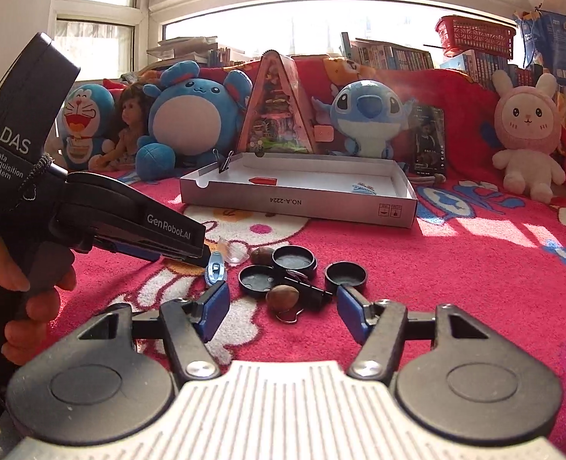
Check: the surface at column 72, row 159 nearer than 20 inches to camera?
no

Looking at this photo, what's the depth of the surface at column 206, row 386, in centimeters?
The camera is 5 centimeters from the surface at column 206, row 386.

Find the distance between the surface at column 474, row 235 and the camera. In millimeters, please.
Approximately 282 millimeters.

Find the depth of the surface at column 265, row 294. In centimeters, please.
The surface at column 265, row 294 sits about 20 centimeters away.

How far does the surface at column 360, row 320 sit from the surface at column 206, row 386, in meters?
My estimate is 0.06 meters.

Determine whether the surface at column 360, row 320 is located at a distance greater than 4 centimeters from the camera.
yes

